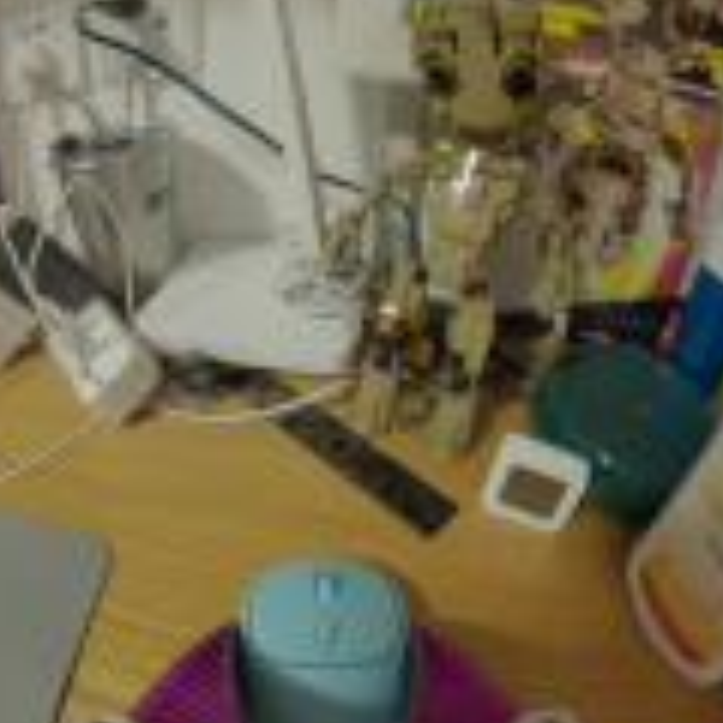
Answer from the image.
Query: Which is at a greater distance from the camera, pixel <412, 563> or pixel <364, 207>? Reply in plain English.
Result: Between pixel <412, 563> and pixel <364, 207>, the greater distance from the camera belongs to pixel <364, 207>.
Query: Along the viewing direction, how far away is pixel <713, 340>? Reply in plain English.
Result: Pixel <713, 340> sits 27.2 cm from the camera.
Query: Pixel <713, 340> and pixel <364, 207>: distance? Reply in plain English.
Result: distance from pixel <713, 340> to pixel <364, 207> is roughly 22.5 cm
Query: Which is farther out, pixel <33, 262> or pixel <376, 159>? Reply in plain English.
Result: Checking pixel <33, 262> against pixel <376, 159>, the farther from the camera turns out to be pixel <376, 159>.
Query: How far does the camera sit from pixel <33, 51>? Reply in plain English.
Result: Relative to the camera, pixel <33, 51> sits at a depth of 29.9 cm.
